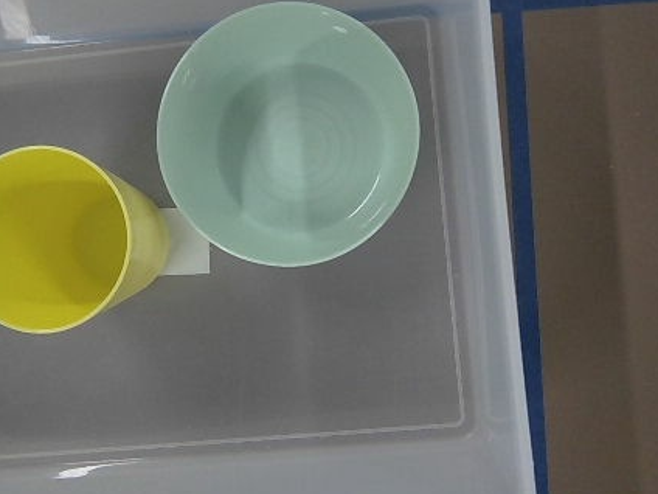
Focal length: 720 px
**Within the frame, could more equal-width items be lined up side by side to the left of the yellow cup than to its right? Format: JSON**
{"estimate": "no"}

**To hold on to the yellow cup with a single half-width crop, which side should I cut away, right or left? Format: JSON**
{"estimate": "right"}

